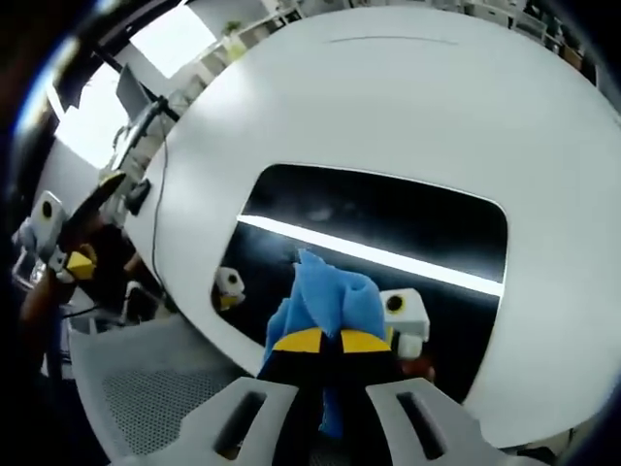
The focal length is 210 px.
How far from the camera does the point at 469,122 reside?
0.465ft

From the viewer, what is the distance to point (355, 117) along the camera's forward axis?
0.616ft

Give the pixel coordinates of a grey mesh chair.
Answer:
[147,393]

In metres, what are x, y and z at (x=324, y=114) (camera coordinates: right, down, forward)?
(0.005, -0.143, 0.205)

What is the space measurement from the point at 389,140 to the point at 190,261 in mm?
251

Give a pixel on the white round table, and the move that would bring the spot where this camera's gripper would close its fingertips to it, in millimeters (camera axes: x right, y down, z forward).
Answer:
(408, 107), offset (82, -194, 43)

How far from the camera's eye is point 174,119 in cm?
62.5

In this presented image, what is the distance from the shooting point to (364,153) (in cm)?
16.9

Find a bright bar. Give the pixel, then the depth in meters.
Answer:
(368, 254), 0.138 meters

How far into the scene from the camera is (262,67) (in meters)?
0.354

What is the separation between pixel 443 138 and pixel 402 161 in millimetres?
53

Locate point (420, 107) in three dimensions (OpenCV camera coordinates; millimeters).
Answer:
(106, -139, 166)

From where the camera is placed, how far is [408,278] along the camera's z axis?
12.4 centimetres

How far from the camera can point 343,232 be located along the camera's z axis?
0.150 meters

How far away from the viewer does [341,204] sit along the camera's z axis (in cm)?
15.8

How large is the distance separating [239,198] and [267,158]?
54 mm

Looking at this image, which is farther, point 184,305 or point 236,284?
point 184,305

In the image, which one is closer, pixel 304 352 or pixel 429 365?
pixel 304 352

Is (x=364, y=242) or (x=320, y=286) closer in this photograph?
(x=320, y=286)

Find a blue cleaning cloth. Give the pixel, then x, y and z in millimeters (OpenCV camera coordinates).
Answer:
[325,296], at (3, 33, 111)

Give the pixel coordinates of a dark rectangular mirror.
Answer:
(388, 218)

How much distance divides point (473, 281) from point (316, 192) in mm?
140
